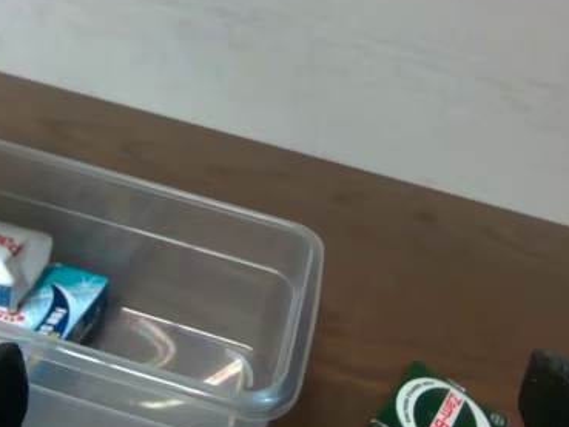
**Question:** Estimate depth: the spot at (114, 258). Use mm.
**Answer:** 318 millimeters

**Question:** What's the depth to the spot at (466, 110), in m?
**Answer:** 0.56 meters

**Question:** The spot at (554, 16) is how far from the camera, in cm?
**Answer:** 51 centimeters

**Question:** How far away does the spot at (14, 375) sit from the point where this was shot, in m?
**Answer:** 0.09 meters

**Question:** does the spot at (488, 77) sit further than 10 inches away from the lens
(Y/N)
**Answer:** Y

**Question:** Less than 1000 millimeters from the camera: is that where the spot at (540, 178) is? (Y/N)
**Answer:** Y

